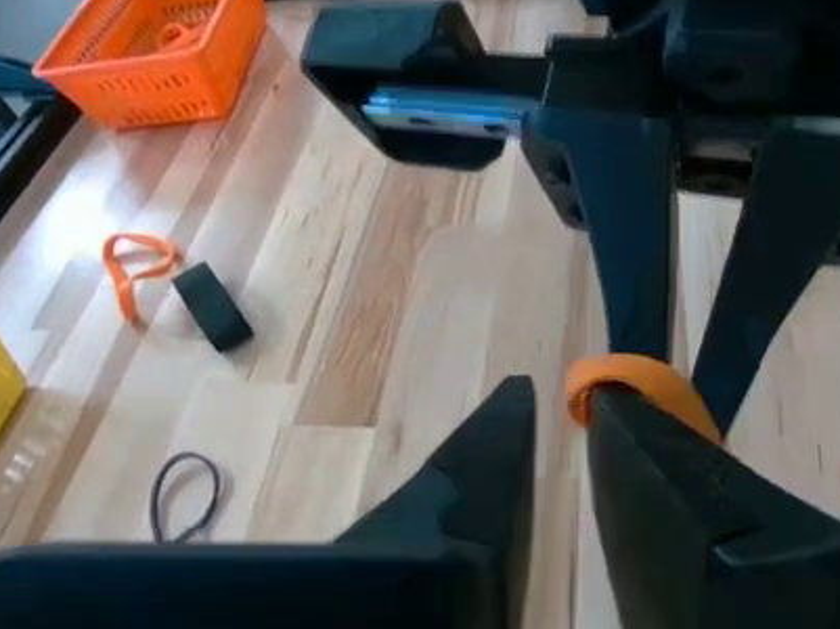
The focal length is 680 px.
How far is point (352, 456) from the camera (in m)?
0.28
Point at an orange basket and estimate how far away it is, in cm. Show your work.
Location: (112, 72)
Edges: (44, 54), (264, 23)
Apparent size = √((264 - 44)² + (54 - 23)²) = 222 px
Physical size ≈ 14.5 cm
Depth = focal length · physical size / apparent size = 680 · 14.5 / 222 = 44.4 cm
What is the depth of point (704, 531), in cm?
6.1
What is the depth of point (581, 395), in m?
0.11
